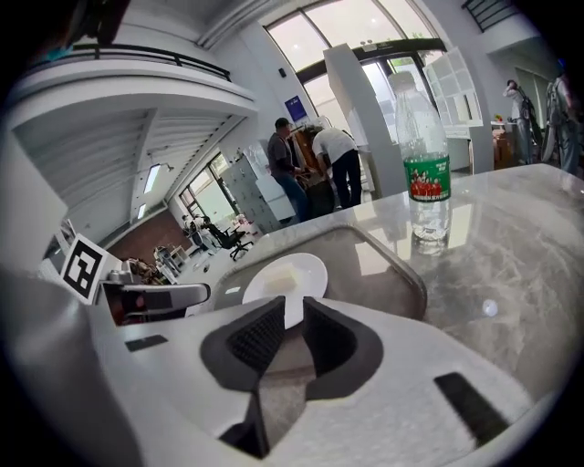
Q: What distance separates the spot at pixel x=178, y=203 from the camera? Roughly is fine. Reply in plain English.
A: I'd say 4.2 meters.
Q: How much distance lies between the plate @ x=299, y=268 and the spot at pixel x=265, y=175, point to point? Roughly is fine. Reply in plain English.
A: The distance is about 2.6 meters.
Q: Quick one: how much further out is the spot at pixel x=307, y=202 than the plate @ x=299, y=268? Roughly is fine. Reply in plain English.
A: The spot at pixel x=307, y=202 is 1.7 meters farther back.
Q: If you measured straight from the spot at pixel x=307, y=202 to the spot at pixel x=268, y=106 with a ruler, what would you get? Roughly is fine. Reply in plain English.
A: About 2.2 meters.
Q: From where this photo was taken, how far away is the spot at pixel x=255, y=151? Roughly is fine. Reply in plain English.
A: Depth: 2.4 meters.
